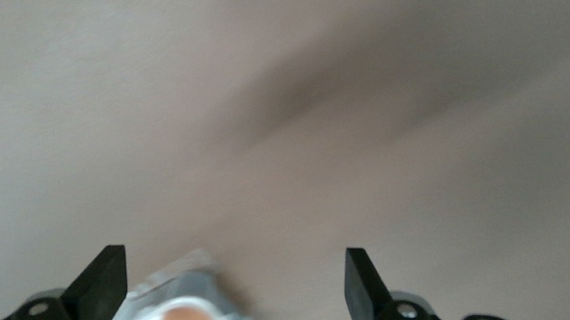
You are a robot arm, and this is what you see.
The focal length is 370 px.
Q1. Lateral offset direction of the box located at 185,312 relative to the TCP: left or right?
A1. Left.

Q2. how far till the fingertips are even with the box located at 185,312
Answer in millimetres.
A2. About 116 mm.

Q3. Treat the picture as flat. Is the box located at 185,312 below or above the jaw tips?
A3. Below.

